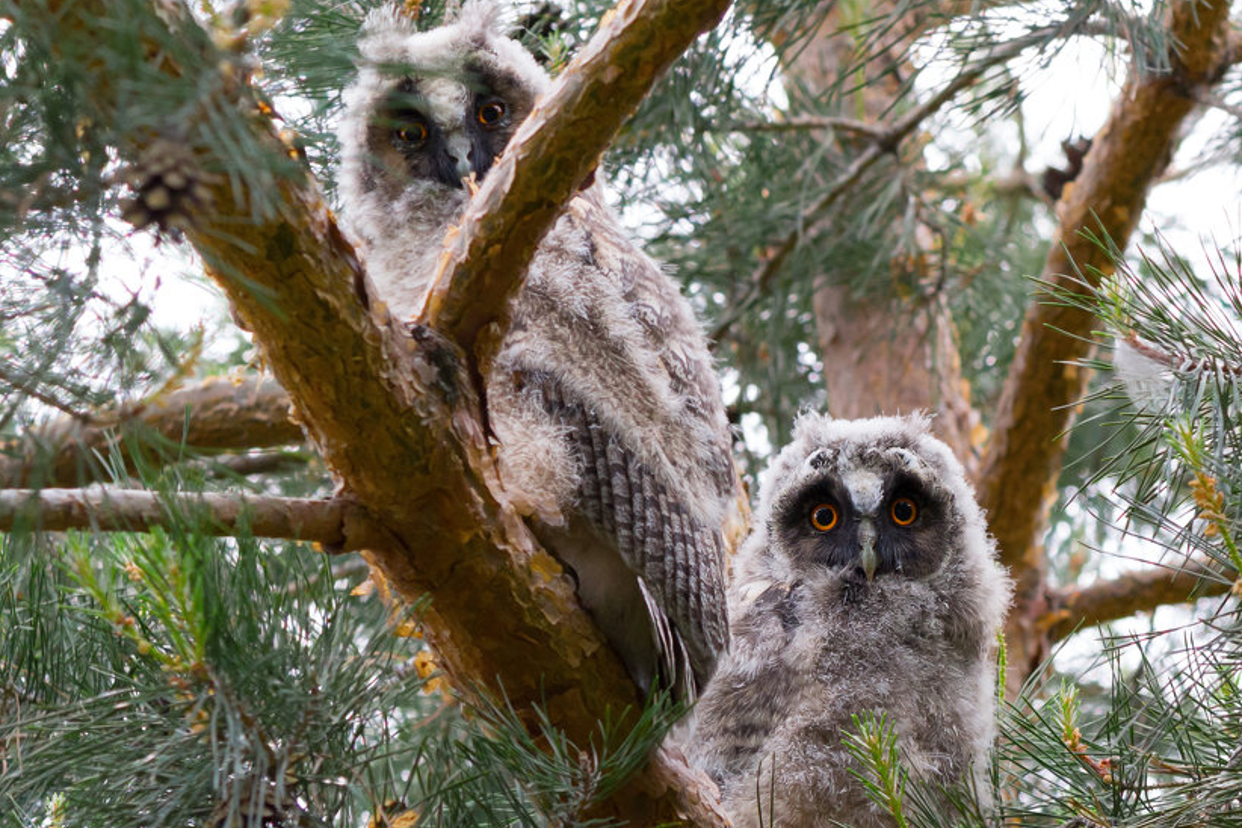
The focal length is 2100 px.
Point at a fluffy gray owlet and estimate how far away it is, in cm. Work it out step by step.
Location: (562, 346)
Opposite edges: (383, 9), (715, 656)
Span in the image = sqrt((715 - 383)^2 + (656 - 9)^2) = 727 px
Actual span: about 29.0 cm
Depth = focal length * actual span / span in the image = 2100 * 29.0 / 727 = 83.8 cm
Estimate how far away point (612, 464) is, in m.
0.801
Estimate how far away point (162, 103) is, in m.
0.539
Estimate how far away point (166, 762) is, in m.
0.634
